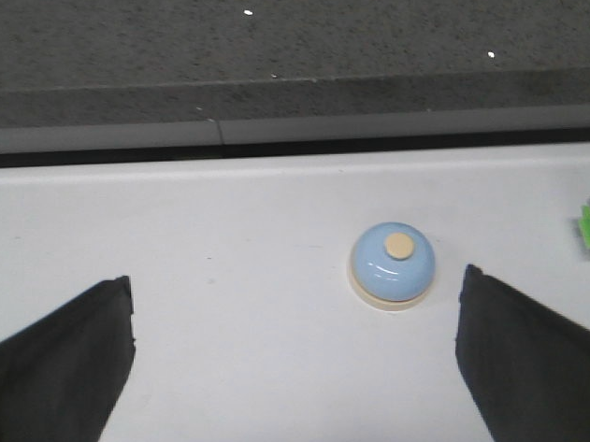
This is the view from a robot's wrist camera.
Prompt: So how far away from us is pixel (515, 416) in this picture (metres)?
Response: 0.080

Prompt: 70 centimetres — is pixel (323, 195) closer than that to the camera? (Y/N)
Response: Y.

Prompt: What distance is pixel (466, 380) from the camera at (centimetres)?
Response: 9.6

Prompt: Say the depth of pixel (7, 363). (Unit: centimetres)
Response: 6.4

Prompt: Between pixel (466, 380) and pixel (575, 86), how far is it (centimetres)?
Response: 31.7

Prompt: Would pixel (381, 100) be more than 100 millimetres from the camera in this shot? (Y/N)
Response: Y.

